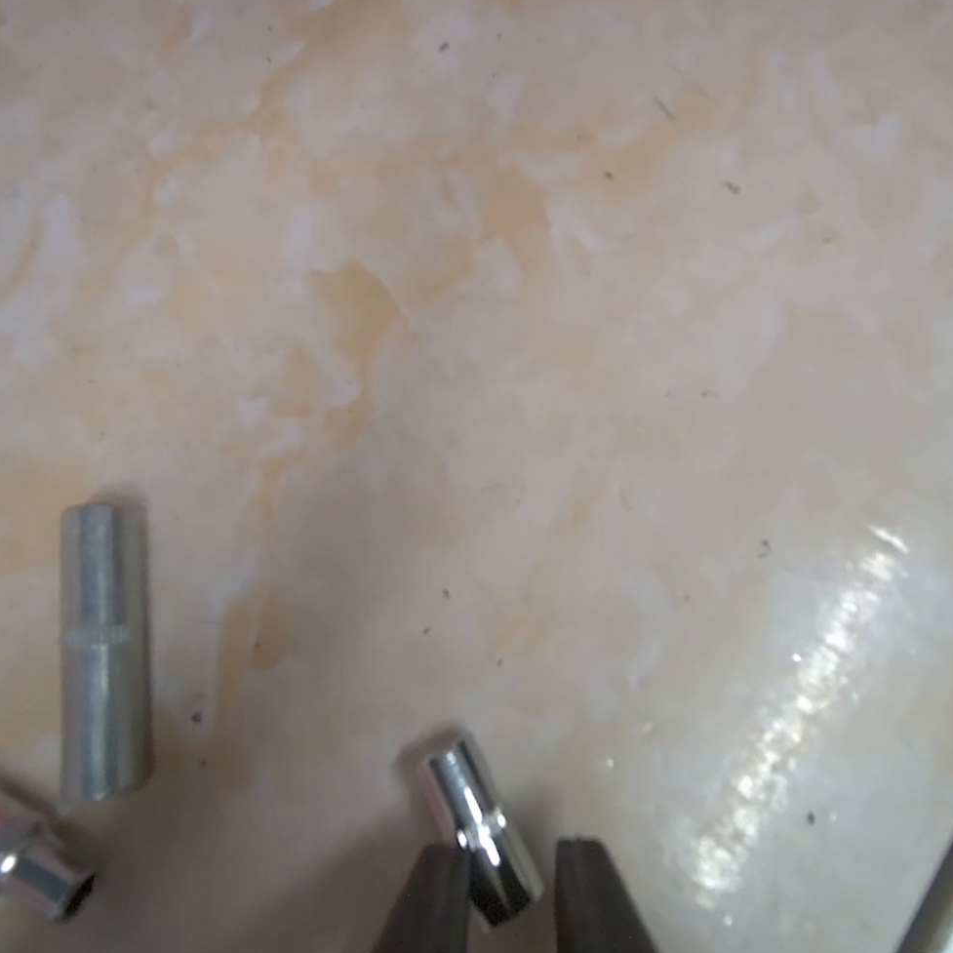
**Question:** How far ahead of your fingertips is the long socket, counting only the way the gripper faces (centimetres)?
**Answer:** 2.4

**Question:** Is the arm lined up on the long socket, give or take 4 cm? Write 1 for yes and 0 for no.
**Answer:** 0

